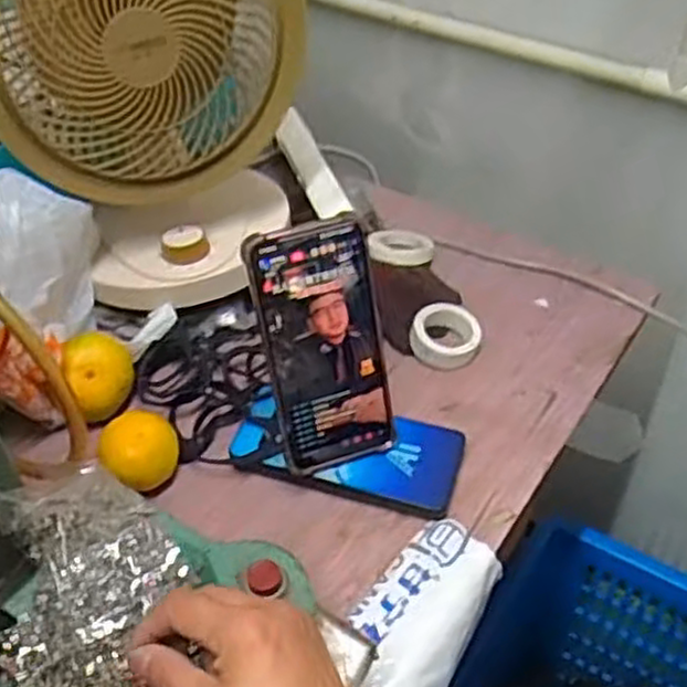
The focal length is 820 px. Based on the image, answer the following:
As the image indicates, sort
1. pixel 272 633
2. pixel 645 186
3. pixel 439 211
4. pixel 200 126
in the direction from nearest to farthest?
pixel 272 633 < pixel 200 126 < pixel 439 211 < pixel 645 186

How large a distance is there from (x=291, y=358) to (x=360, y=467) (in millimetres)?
101

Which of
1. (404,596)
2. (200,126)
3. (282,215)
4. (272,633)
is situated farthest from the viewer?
(282,215)

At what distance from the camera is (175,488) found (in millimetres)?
583

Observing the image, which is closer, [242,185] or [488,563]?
[488,563]

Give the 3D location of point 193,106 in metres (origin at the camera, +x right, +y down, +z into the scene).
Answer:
(-0.107, -0.168, 0.590)

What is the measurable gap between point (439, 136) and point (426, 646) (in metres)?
0.660

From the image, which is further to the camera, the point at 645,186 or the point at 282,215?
the point at 645,186

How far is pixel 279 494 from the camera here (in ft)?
1.898

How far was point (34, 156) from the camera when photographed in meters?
0.575

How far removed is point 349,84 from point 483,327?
464 millimetres

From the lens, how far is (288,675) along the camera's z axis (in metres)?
0.355

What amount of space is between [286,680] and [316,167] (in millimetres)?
506

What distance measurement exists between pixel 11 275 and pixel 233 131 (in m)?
0.195

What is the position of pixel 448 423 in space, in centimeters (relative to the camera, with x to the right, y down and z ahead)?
(7.9, 6.2, 62.2)

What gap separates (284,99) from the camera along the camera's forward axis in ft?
2.029

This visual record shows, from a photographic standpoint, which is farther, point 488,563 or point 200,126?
point 200,126

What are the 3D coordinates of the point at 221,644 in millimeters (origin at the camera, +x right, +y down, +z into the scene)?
(-56, 137, 362)

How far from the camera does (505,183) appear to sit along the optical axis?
95.0 centimetres

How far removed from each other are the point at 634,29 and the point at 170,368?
1.708ft

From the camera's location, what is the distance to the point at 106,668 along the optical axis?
417mm

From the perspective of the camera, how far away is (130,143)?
59.3 cm

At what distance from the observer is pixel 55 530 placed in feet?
1.459
